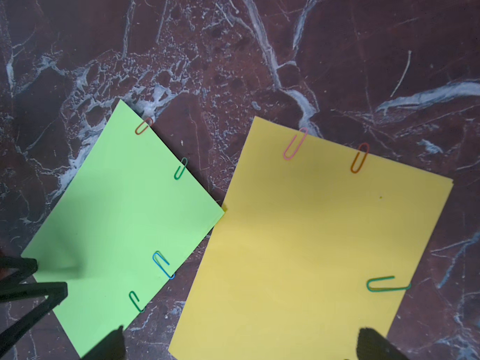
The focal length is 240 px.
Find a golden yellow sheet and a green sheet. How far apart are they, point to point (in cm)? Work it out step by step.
Golden yellow sheet: at (319, 228), depth ≈ 18.5 cm
Green sheet: at (125, 212), depth ≈ 23.8 cm
Difference across the image ≈ 17.8 cm
Depth difference = 23.8 − 18.5 = 5.3 cm
Distance = √(difference across the image² + depth difference²) = √(17.8² + 5.3²) = 18.6 cm
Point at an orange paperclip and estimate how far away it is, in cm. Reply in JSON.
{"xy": [149, 124], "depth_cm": 23.7}
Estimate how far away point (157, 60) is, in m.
0.238
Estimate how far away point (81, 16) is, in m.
0.271
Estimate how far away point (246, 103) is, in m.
0.210
